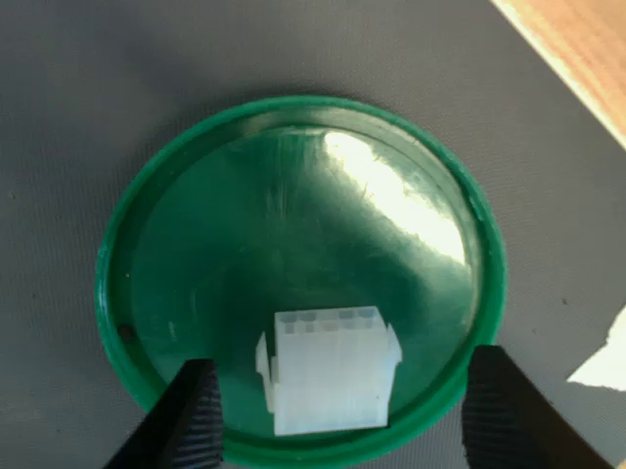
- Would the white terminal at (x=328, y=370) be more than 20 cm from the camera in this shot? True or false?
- false
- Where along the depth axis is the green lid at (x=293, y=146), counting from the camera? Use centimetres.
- ~12.0 cm
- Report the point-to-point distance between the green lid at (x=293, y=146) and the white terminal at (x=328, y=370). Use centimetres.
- ~4.6 cm
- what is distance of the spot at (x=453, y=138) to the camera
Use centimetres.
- ~12.4 cm
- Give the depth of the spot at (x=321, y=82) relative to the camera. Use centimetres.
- ~11.8 cm
